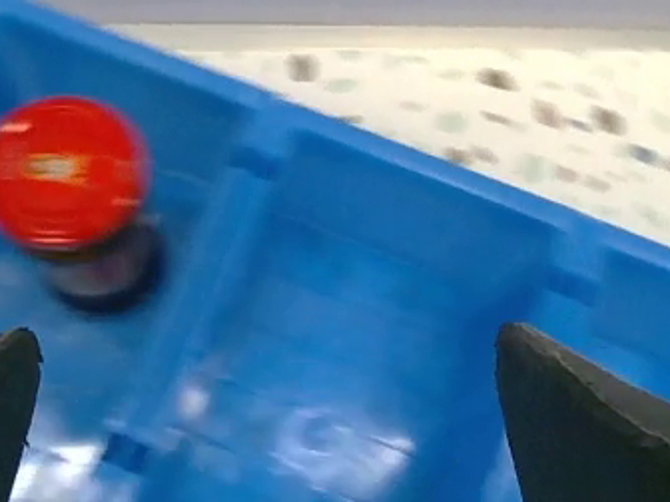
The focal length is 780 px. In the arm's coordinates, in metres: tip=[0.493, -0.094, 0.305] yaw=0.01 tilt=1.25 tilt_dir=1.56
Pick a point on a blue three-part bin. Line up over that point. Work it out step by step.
Blue three-part bin: pixel (266, 481)
Going straight down, the gripper lands at: (241, 467)
Gap right in the image: about 0.013 m
Gap up in the image: about -0.006 m
Image right, in the arm's axes = (cos(yaw), sin(yaw)) = (cos(0.01), sin(0.01)) = (1.000, 0.010)
Image up, in the arm's axes = (-sin(yaw), cos(yaw)) = (-0.010, 1.000)
Move = gap right * image right + gap up * image up = 0.013 * (1.000, 0.010) + (-0.006) * (-0.010, 1.000) = (0.013, -0.006) m
New position = tip + move = (0.493, -0.094) + (0.013, -0.006) = (0.506, -0.100) m
Length of the move = sqrt(0.013^2 + (-0.006)^2) = 0.014 m
Lined up before the move (within 0.02 m)? 0.014 < 0.02, so yes
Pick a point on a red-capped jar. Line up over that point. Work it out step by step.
Red-capped jar: pixel (66, 174)
Going straight down, the gripper lands at: (241, 467)
Gap right in the image: about -0.076 m
Gap up in the image: about 0.099 m
Image right, in the arm's axes = (cos(yaw), sin(yaw)) = (cos(0.01), sin(0.01)) = (1.000, 0.010)
Image up, in the arm's axes = (-sin(yaw), cos(yaw)) = (-0.010, 1.000)
Move = gap right * image right + gap up * image up = -0.076 * (1.000, 0.010) + 0.099 * (-0.010, 1.000) = (-0.077, 0.098) m
New position = tip + move = (0.493, -0.094) + (-0.077, 0.098) = (0.416, 0.004) m
Length of the move = sqrt((-0.077)^2 + 0.098^2) = 0.125 m
Lined up before the move (within 0.02 m)? 0.125 >= 0.02, so no
